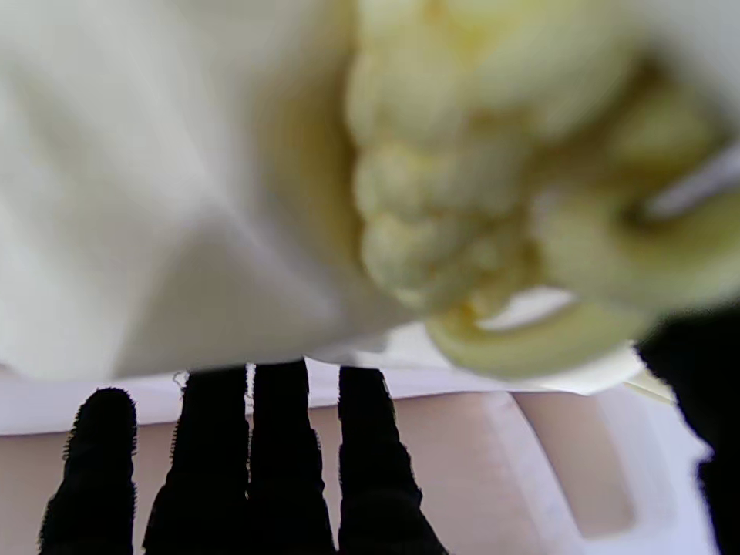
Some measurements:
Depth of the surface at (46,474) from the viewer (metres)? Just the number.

0.257

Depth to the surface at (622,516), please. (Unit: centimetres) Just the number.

40.9

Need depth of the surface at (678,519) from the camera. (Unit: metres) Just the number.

0.430

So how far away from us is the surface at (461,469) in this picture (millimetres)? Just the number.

364

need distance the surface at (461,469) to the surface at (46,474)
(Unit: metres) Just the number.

0.314

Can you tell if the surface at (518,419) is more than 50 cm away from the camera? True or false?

false

